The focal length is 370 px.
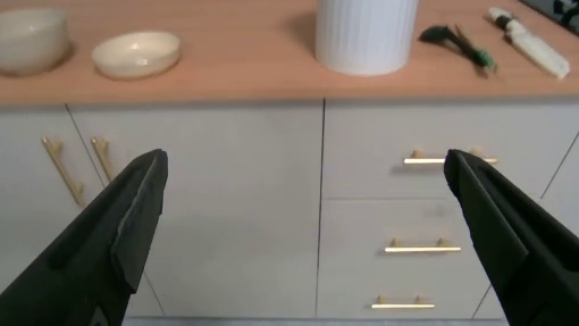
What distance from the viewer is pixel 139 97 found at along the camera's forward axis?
50.0cm

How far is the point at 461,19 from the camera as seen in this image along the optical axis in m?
0.691

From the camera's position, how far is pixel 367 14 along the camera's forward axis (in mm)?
466

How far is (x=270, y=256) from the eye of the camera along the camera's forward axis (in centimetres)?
75.4

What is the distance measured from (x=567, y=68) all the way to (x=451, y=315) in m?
0.641

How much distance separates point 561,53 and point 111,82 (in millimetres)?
670

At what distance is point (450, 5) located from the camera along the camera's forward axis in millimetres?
759

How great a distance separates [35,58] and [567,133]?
0.794m

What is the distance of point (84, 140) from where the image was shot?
0.579m

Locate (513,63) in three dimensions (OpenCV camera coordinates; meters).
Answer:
(0.326, -0.145, 0.548)

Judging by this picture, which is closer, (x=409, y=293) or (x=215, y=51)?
(x=215, y=51)

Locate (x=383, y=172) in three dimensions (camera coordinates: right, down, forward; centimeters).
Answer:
(15.2, 1.5, 60.8)

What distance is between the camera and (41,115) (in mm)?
542

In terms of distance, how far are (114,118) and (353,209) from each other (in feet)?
1.372

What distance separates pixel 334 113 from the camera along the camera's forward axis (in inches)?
21.04

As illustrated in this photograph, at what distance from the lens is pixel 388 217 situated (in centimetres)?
67.6

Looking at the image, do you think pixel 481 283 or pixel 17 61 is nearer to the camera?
pixel 17 61

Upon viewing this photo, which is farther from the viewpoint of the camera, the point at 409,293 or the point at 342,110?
the point at 409,293

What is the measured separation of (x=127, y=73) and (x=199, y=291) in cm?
54.9

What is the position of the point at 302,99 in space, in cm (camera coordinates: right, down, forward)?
(1.9, -8.8, 52.1)

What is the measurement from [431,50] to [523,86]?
5.49 inches
